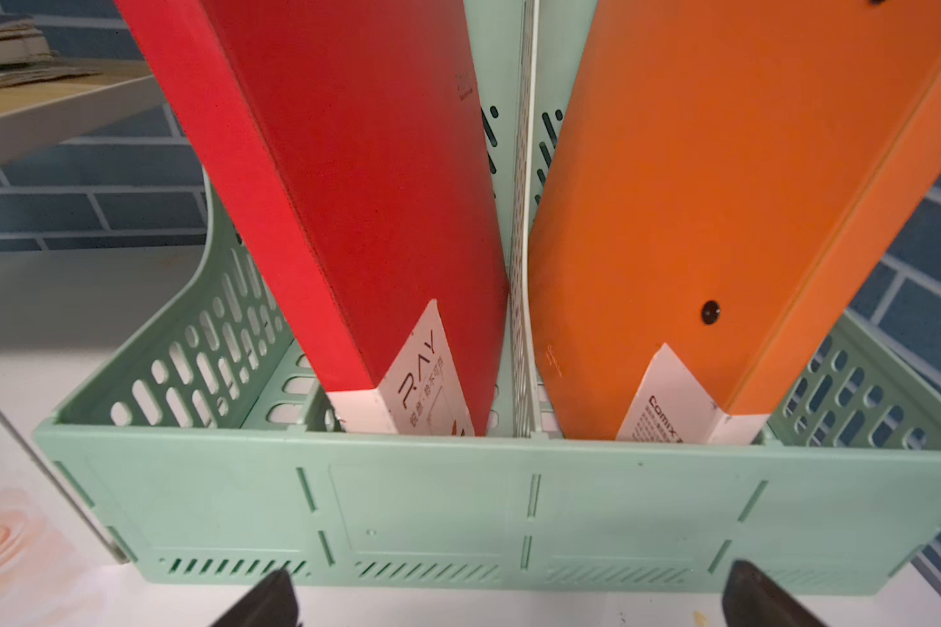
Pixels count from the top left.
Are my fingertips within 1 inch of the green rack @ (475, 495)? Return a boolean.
false
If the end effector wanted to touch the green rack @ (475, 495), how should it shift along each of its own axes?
left 0.009 m; down 0.030 m; forward 0.053 m
